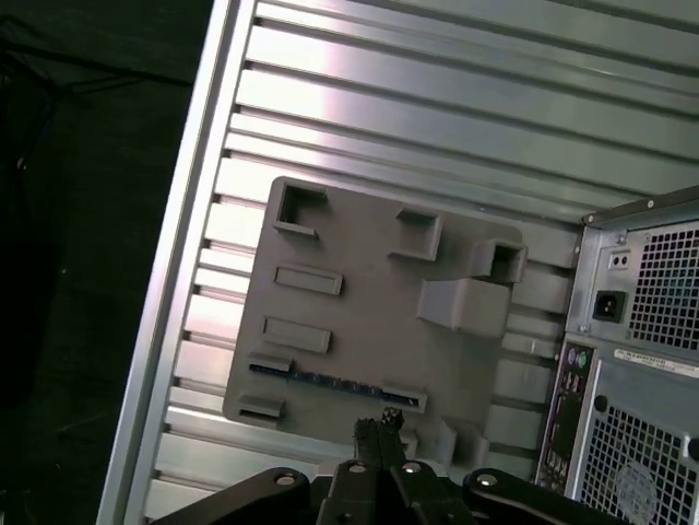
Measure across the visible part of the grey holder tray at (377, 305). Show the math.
Real size ≈ 21.7 cm
Edges: (248, 296), (499, 351)
Size in the image = √((499 - 248)² + (351 - 296)²) = 257 px
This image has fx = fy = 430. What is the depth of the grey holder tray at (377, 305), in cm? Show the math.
Depth = focal length · real size / size in the image = 430 · 21.7 / 257 = 36.3 cm
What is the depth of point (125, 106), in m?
1.174
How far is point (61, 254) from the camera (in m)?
1.159
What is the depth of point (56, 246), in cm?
116.1
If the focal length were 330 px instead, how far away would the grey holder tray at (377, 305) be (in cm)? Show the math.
Depth = focal length · real size / size in the image = 330 · 21.7 / 257 = 27.9 cm
